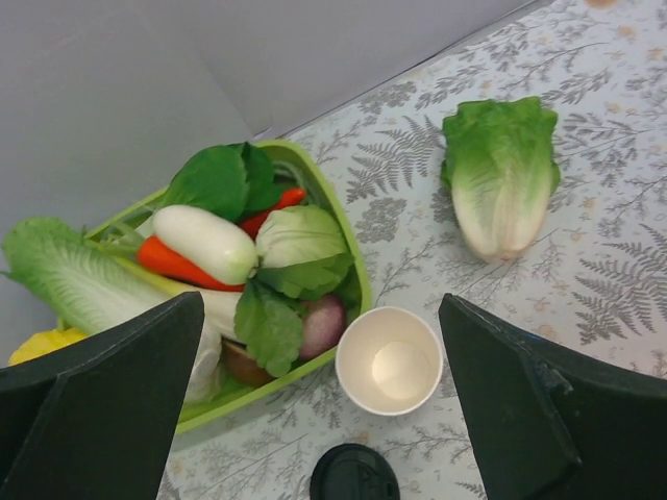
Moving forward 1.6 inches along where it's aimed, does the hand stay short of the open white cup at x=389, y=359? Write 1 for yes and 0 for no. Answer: 1
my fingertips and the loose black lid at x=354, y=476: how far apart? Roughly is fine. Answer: I'd put it at 33 centimeters.
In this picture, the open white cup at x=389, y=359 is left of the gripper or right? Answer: Confirmed: right.
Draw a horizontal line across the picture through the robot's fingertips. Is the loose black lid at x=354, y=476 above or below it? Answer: In the picture, the loose black lid at x=354, y=476 is below the robot's fingertips.
